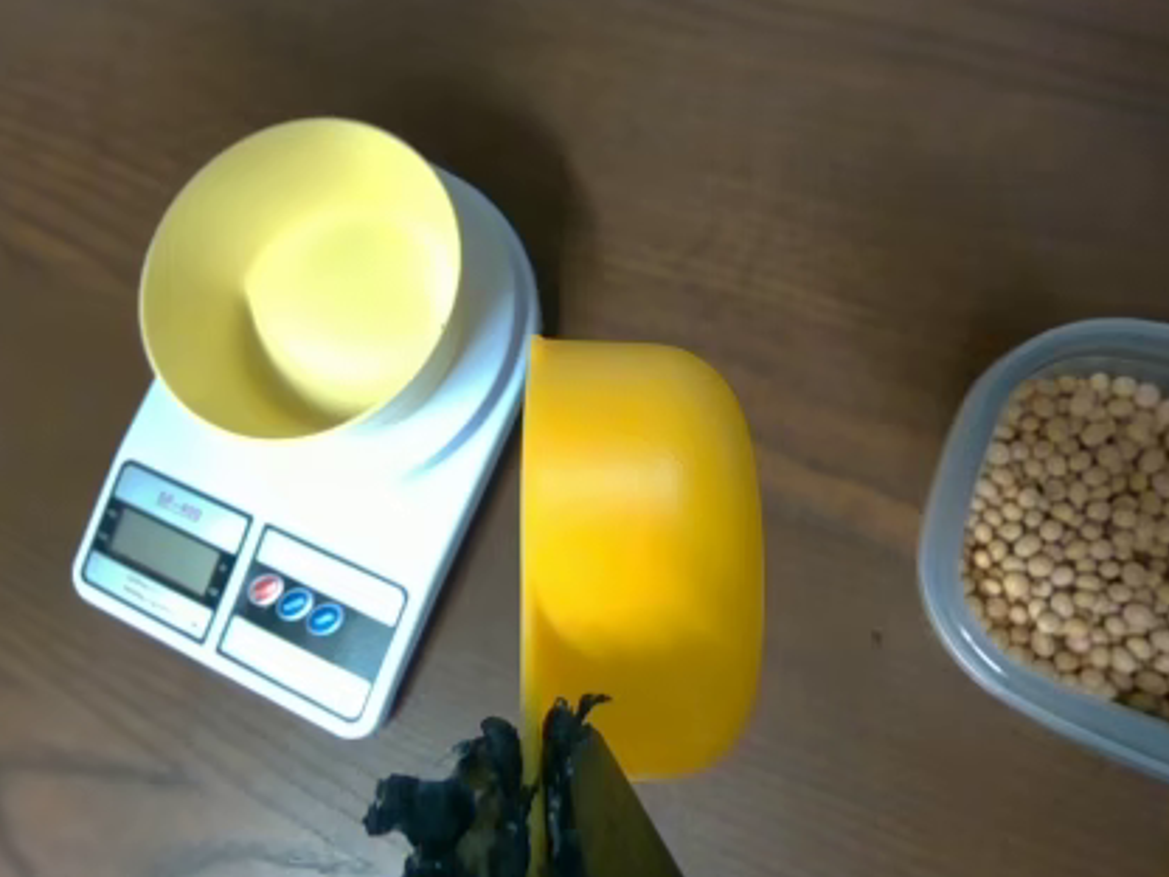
Prompt: Which side should I shove the white scale at x=268, y=552 from, left or right, so it slides out of the frame across the more distant side edge?
Response: left

Prompt: Compared with the spot now at the image centre, does the white scale at x=268, y=552 slip out of the picture later or earlier when the camera turns right?
Response: earlier

